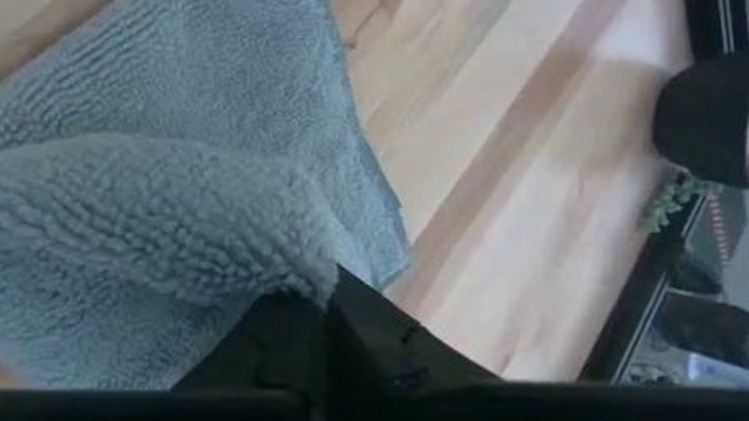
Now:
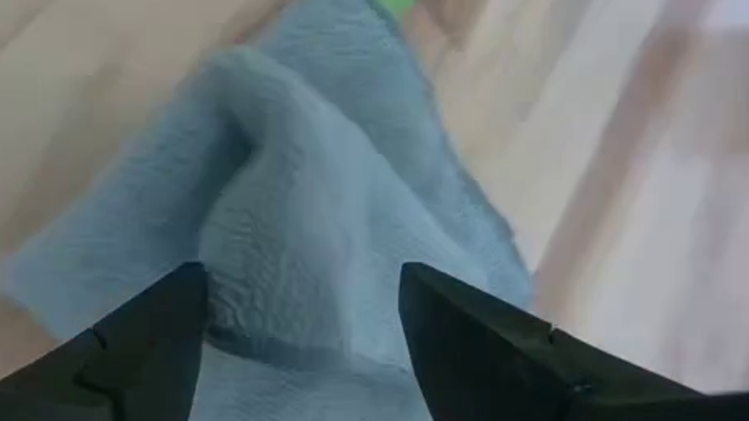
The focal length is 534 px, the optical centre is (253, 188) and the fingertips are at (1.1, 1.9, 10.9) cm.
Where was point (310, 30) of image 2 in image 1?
out of view
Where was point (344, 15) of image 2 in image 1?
out of view
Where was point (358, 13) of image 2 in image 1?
out of view
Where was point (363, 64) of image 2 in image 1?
[278, 16]
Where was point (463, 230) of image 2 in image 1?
[356, 201]
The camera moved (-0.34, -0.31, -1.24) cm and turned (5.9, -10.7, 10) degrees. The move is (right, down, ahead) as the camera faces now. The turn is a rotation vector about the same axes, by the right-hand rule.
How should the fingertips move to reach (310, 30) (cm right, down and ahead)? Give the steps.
In image 1: out of view, so can't triangulate
Depth by eye ≈ 16.8 cm
Right of the camera = (x - centre x) * depth / focal length = (310 - 253) * 16.8 / 534 = 1.8 cm
Down from the camera = (y - centre y) * depth / focal length = (30 - 188) * 16.8 / 534 = -5.0 cm
From the fingertips = (right, down, depth) - fingertips = (1.8, -5.0, 16.8) - (1.1, 1.9, 10.9) = (0.7, -6.9, 5.9) cm
If I closed now, would that point be between the fingertips? no
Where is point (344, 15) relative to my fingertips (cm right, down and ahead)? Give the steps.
In image 1: out of view, so can't triangulate
Depth by eye ≈ 17.1 cm
Right of the camera = (x - centre x) * depth / focal length = (344 - 253) * 17.1 / 534 = 2.9 cm
Down from the camera = (y - centre y) * depth / focal length = (15 - 188) * 17.1 / 534 = -5.5 cm
From the fingertips = (right, down, depth) - fingertips = (2.9, -5.5, 17.1) - (1.1, 1.9, 10.9) = (1.8, -7.4, 6.2) cm
If I closed now, would that point be between the fingertips? no
